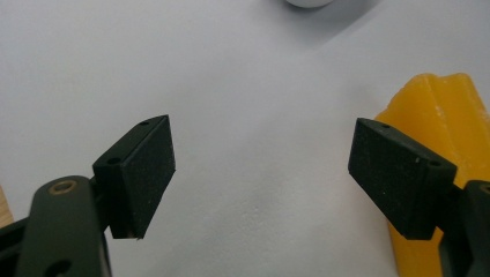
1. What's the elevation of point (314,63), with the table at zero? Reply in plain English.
Relative to the table, the height of point (314,63) is 0.0 in.
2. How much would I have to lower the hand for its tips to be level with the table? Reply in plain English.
The fingertips are 3.1 in off the table.
